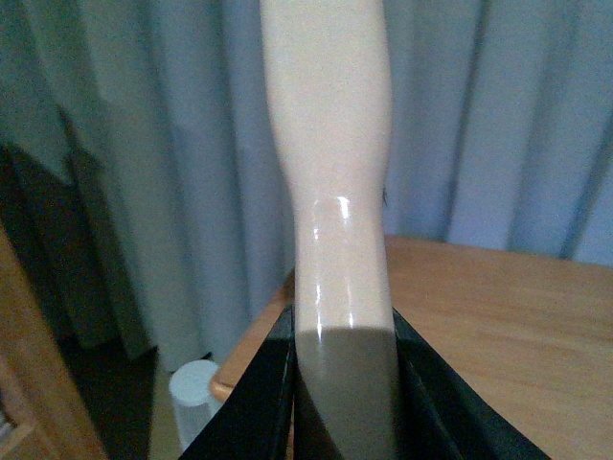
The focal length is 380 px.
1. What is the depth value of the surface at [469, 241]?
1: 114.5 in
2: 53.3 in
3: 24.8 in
3
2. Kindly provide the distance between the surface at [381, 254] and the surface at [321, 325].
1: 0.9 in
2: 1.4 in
1
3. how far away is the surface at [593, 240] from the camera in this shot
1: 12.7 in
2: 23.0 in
2
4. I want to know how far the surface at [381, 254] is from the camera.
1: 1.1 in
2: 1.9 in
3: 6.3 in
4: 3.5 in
4
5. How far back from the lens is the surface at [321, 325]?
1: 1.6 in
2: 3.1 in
2
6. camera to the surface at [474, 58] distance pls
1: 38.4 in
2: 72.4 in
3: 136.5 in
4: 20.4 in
4
